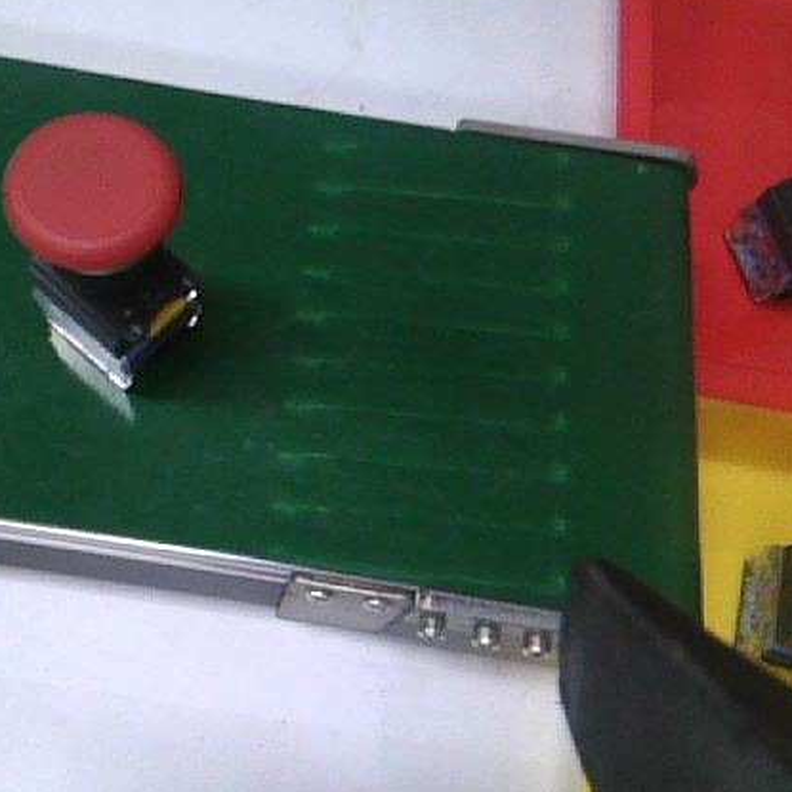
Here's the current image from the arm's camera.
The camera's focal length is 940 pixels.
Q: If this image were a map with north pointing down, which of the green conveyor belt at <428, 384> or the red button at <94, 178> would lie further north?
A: The green conveyor belt.
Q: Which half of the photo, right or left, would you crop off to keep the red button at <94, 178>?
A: Right.
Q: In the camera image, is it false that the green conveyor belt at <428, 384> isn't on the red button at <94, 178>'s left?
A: No.
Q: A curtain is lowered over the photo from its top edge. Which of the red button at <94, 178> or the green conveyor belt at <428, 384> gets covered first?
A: The red button.
